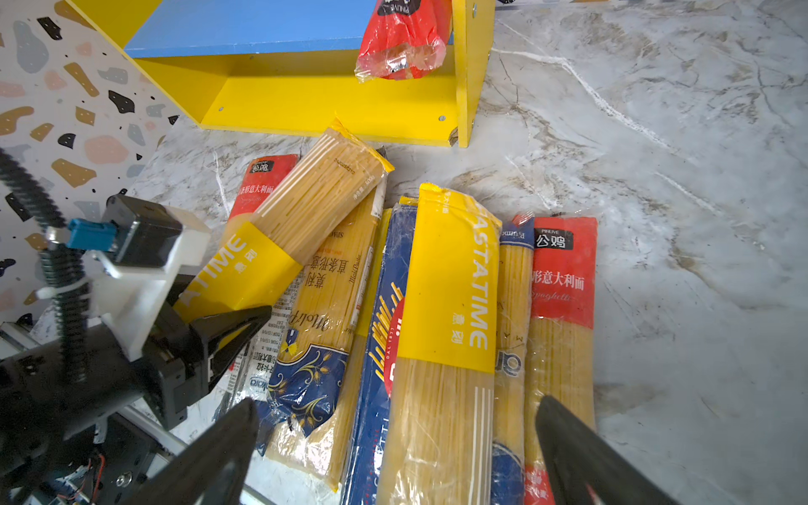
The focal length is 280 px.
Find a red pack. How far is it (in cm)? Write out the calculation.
Pixel: (405, 41)
Endpoints: (362, 41), (447, 41)
Size in pixels = 447 - 362 = 85 px
Physical size: about 7.1 cm
Depth = focal length * physical size / size in pixels = 280 * 7.1 / 85 = 23.4 cm
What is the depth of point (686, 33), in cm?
37.3
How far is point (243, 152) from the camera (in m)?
0.492
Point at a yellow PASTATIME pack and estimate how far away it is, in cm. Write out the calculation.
Pixel: (450, 304)
Endpoints: (445, 364), (468, 196)
Size in pixels = sqrt((468 - 445)^2 + (364 - 196)^2) = 170 px
Physical size: about 14.3 cm
Depth = focal length * physical size / size in pixels = 280 * 14.3 / 170 = 23.6 cm
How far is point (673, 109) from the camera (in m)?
0.338
